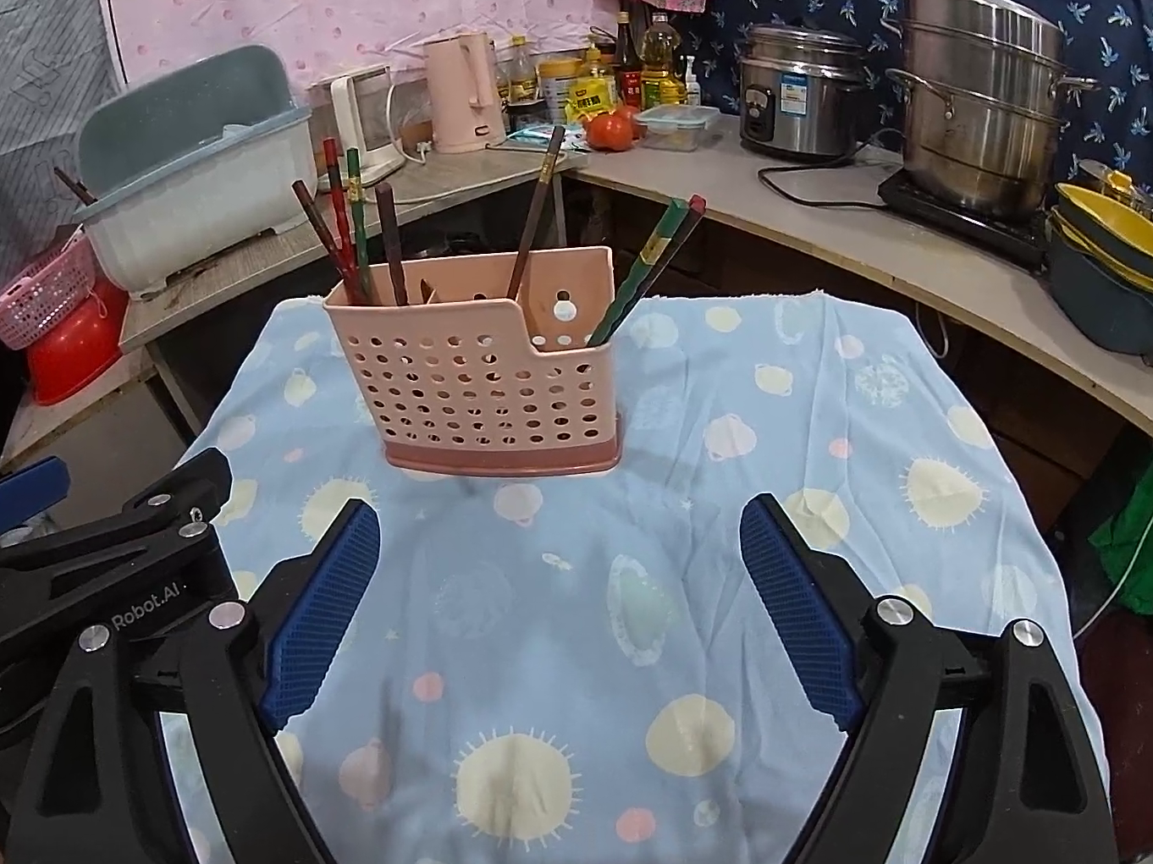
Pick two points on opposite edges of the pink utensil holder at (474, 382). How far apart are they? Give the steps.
Physical size ≈ 16.1 cm
Opposite edges: (466, 255), (482, 475)
Apparent size = √((482 − 466)² + (475 − 255)²) = 221 px
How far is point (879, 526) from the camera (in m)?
0.292
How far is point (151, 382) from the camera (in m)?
0.614
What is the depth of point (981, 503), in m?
0.275
